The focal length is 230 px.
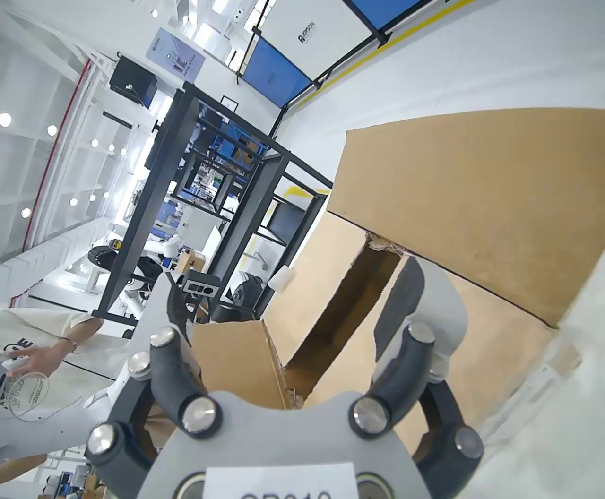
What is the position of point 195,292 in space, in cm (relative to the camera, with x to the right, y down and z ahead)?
(-18.6, 7.8, 43.3)

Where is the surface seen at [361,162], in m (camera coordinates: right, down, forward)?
(0.091, -0.121, 0.305)

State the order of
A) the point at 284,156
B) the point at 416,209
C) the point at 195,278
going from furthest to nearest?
the point at 284,156 → the point at 195,278 → the point at 416,209

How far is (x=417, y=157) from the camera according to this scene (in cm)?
21.9

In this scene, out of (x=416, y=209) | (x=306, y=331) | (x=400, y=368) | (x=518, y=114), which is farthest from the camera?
(x=306, y=331)

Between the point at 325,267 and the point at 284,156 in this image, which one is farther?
the point at 284,156

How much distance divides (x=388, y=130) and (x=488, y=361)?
0.822 ft

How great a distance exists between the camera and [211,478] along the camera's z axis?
0.154ft

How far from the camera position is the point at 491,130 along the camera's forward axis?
0.157 metres

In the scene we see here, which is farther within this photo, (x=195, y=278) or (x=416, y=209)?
(x=195, y=278)

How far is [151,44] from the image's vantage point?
249.3 centimetres

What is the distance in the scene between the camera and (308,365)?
0.355 m

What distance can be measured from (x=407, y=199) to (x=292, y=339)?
0.769 feet

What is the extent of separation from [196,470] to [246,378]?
29.2 centimetres

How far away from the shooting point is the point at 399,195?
0.236 m

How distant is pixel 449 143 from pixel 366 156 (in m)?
0.121

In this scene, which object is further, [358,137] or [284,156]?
[284,156]

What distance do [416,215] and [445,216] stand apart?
0.029 meters

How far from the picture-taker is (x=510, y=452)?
208mm

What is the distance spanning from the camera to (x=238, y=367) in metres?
0.321

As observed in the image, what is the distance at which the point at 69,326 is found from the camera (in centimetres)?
67.7

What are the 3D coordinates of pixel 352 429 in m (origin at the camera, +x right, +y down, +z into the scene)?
(0.014, 0.044, 0.055)

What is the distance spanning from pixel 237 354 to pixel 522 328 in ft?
1.060
